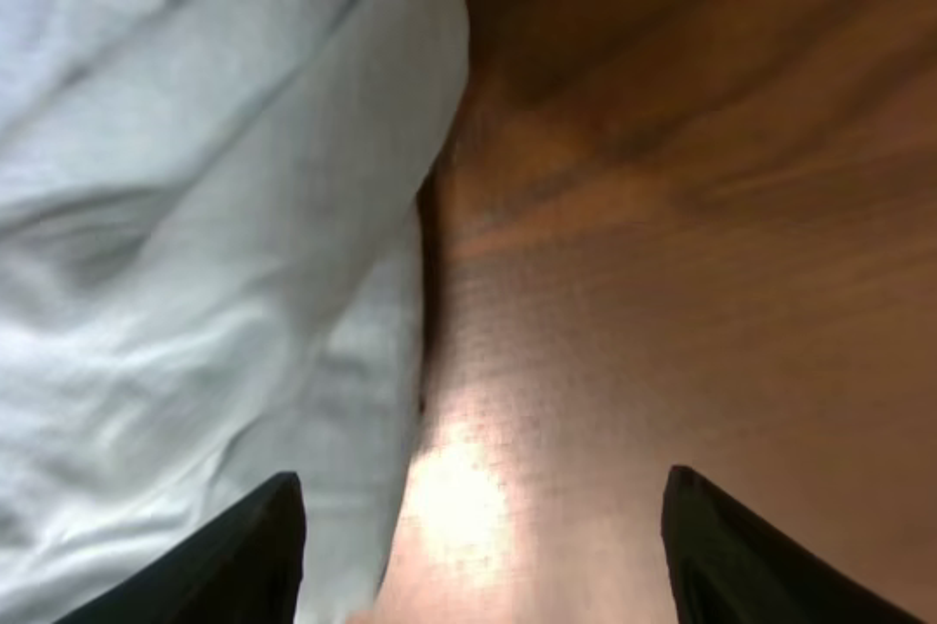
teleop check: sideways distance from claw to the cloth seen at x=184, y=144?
85mm left
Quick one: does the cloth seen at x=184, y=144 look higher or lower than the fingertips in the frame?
higher
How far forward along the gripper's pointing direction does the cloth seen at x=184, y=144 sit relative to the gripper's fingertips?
93mm
